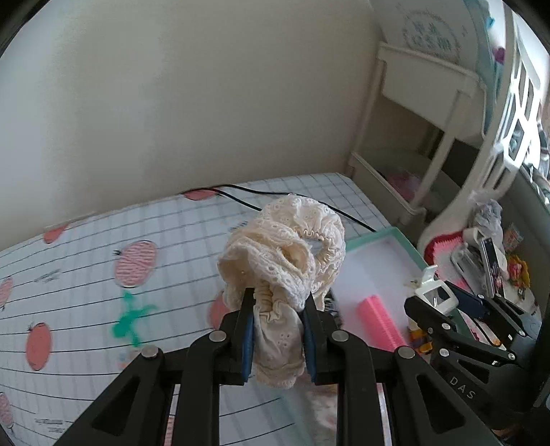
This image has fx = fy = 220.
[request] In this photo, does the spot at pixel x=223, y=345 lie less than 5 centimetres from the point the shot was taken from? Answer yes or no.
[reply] No.
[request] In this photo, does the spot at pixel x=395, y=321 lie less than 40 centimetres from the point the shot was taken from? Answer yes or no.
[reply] Yes.
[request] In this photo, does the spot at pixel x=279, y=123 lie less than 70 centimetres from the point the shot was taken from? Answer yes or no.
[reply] Yes.
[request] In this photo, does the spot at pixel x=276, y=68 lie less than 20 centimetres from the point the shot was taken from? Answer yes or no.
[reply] No.
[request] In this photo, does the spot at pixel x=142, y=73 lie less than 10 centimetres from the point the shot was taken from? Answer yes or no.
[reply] No.
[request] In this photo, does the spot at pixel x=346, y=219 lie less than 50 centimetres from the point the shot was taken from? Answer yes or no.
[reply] Yes.
